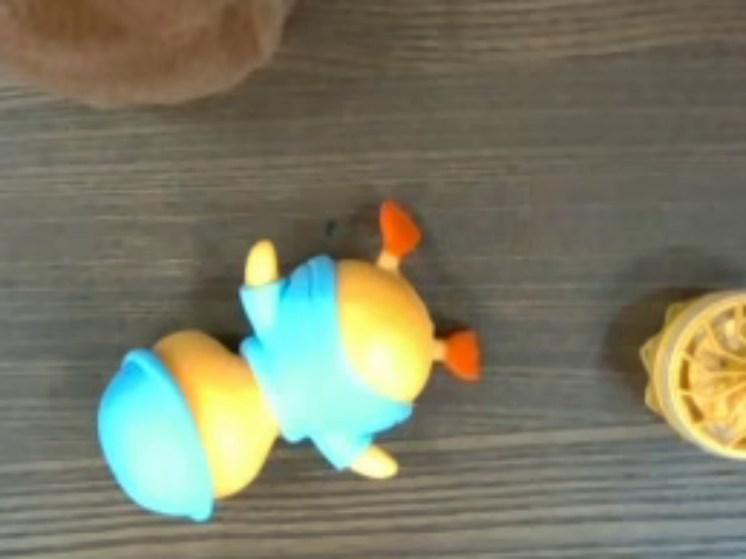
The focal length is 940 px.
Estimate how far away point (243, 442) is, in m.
0.27
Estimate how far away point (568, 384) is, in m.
0.30
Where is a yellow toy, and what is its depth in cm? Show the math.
Position in the image: (735, 355)
Edges: (740, 292), (740, 456)
Apparent size = 456 - 292 = 164 px
Actual size ≈ 4.9 cm
Depth = focal length * actual size / apparent size = 940 * 4.9 / 164 = 28.1 cm
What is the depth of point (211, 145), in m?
0.30
